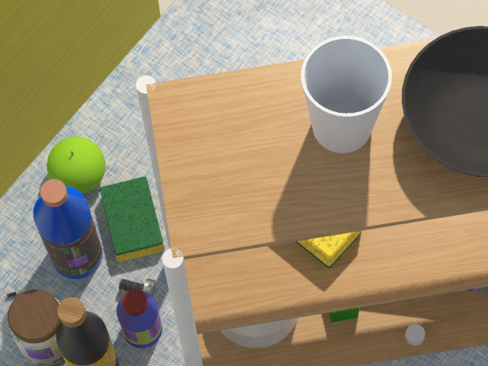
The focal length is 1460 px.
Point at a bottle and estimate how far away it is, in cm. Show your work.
Pixel: (139, 319)
Edge pixels: (120, 324), (158, 312)
Size in pixels = sqrt((158 - 120)**2 + (324 - 312)**2) = 40 px
Actual size ~ 4.8 cm
Depth = focal length * actual size / size in pixels = 1460 * 4.8 / 40 = 175.2 cm
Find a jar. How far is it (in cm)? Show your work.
Pixel: (36, 326)
Edge pixels: (9, 330), (57, 326)
Size in pixels = sqrt((57 - 9)**2 + (330 - 326)**2) = 48 px
Actual size ~ 5.8 cm
Depth = focal length * actual size / size in pixels = 1460 * 5.8 / 48 = 176.4 cm
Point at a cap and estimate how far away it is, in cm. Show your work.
Pixel: (415, 335)
Edge pixels: (410, 344), (419, 325)
Size in pixels = sqrt((419 - 410)**2 + (344 - 325)**2) = 21 px
Actual size ~ 2.6 cm
Depth = focal length * actual size / size in pixels = 1460 * 2.6 / 21 = 180.8 cm
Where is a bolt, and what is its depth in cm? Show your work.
Pixel: (145, 287)
Edge pixels: (119, 281), (154, 288)
Size in pixels = sqrt((154 - 119)**2 + (288 - 281)**2) = 36 px
Actual size ~ 4.7 cm
Depth = focal length * actual size / size in pixels = 1460 * 4.7 / 36 = 190.6 cm
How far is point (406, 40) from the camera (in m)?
2.006
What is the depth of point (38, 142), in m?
2.508
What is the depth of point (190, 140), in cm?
142.6
